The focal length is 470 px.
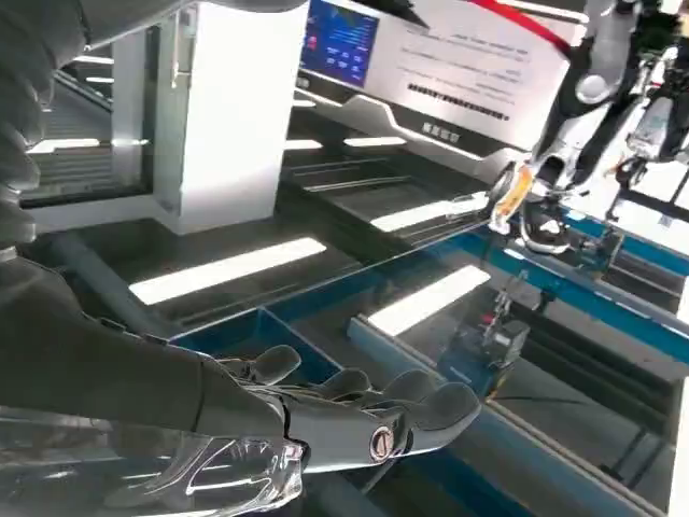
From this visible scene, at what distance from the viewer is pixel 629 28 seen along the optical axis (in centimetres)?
133.0

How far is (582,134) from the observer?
149.7 centimetres

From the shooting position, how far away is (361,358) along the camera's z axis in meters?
2.530

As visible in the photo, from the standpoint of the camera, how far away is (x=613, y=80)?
1383mm

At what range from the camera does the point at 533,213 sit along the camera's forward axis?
1.855 meters
